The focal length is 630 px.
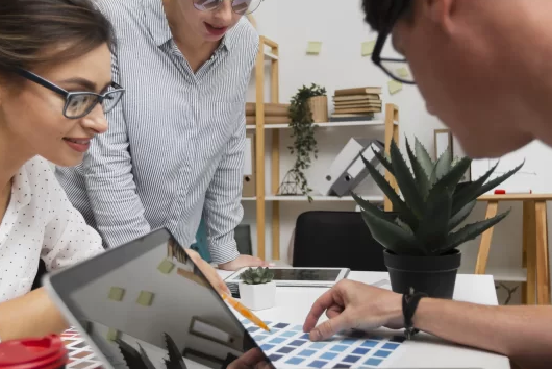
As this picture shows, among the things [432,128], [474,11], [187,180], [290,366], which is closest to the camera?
[474,11]

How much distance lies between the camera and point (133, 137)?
1.71 meters

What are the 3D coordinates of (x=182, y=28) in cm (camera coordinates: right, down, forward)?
(-25, -42, 172)

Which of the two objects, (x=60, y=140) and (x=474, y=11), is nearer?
(x=474, y=11)

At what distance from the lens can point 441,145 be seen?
340cm

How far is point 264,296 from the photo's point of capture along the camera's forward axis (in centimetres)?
121

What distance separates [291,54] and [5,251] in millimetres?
2602

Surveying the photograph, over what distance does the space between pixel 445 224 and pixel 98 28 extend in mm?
770

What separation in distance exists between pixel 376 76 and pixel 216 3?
2.04m

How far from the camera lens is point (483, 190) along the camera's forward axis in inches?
45.2

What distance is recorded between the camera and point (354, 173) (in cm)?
323

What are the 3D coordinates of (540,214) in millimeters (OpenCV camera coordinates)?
(1128, 126, 2672)

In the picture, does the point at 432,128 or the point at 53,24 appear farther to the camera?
the point at 432,128

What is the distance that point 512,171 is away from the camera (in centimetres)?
119

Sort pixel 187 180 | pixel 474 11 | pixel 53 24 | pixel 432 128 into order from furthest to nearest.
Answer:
pixel 432 128, pixel 187 180, pixel 53 24, pixel 474 11

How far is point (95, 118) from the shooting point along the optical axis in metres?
1.26

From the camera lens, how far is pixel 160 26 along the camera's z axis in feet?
5.64

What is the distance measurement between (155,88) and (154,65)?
7 centimetres

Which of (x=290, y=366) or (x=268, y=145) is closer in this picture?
(x=290, y=366)

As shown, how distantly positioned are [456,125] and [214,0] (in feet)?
3.46

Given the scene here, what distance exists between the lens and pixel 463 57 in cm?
58

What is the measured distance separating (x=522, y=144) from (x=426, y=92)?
114 mm

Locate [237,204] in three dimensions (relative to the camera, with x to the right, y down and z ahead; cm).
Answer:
(-12, 6, 202)
